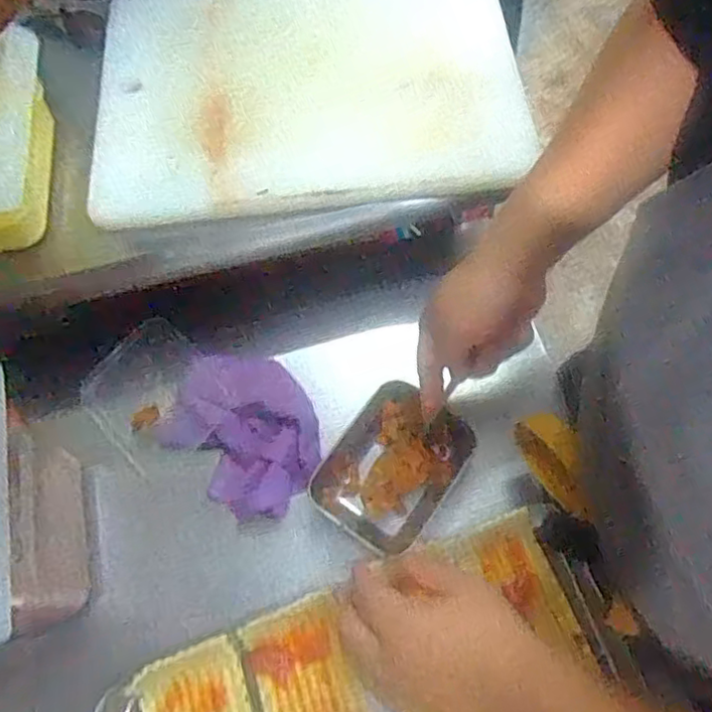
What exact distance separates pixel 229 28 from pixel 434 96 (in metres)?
0.22

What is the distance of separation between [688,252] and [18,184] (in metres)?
0.49

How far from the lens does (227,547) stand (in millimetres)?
608

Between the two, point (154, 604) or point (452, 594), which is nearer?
point (452, 594)

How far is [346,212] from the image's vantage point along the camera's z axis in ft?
1.88

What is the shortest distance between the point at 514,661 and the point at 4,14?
62.0 cm

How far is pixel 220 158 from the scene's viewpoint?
59.4 cm

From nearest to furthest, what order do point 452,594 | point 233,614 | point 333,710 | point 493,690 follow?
point 493,690 < point 452,594 < point 333,710 < point 233,614

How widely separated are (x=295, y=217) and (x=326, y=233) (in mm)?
32

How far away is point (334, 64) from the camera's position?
627 millimetres

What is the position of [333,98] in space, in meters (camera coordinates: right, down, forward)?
(-0.020, -0.252, 0.613)

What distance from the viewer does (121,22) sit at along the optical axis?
0.62 m

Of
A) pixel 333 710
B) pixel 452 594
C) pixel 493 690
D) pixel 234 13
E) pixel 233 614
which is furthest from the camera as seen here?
pixel 234 13

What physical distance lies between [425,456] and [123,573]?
28.1cm

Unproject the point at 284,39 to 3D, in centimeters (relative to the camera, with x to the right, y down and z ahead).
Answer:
(-7.1, -32.3, 64.3)

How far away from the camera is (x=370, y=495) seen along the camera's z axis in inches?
21.49

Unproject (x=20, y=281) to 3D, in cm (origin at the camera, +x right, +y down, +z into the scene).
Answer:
(-27.0, -6.4, 56.6)

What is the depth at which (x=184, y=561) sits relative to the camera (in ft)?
1.99

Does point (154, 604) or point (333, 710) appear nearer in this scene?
point (333, 710)

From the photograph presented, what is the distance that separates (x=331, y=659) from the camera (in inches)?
21.76

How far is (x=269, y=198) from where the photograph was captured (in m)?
0.56

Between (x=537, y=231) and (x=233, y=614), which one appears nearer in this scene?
(x=537, y=231)

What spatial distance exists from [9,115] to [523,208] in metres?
0.41
